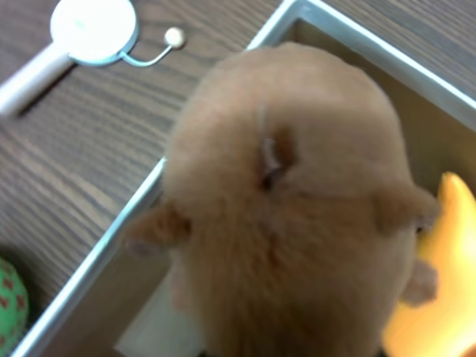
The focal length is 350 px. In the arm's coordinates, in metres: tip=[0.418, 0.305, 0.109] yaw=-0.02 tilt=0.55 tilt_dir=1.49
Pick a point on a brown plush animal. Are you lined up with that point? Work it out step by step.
Brown plush animal: pixel (291, 211)
Spot straight below the gripper: (289, 322)
Error right in the image ≈ -0.001 m
Error up in the image ≈ 0.029 m
Image right, in the arm's axes = (cos(yaw), sin(yaw)) = (cos(-0.02), sin(-0.02)) = (1.000, -0.020)
Image up, in the arm's axes = (-sin(yaw), cos(yaw)) = (0.020, 1.000)
Move = error right × image right + error up × image up = -0.001 × (1.000, -0.020) + 0.029 × (0.020, 1.000) = (0.000, 0.029) m
New position = tip + move = (0.418, 0.305) + (0.000, 0.029) = (0.418, 0.334) m
Length of the move = √(0.000² + 0.029²) = 0.029 m
Lined up (within 0.02 m)? 0.029 ≥ 0.02, so no
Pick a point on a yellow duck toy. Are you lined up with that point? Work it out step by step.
Yellow duck toy: pixel (450, 335)
Spot straight below the gripper: (289, 322)
Error right in the image ≈ 0.068 m
Error up in the image ≈ -0.017 m
Image right, in the arm's axes = (cos(yaw), sin(yaw)) = (cos(-0.02), sin(-0.02)) = (1.000, -0.020)
Image up, in the arm's axes = (-sin(yaw), cos(yaw)) = (0.020, 1.000)
Move = error right × image right + error up × image up = 0.068 × (1.000, -0.020) + (-0.017) × (0.020, 1.000) = (0.068, -0.018) m
New position = tip + move = (0.418, 0.305) + (0.068, -0.018) = (0.486, 0.287) m
Length of the move = √(0.068² + (-0.018)²) = 0.070 m
Lined up (within 0.02 m)? 0.070 ≥ 0.02, so no
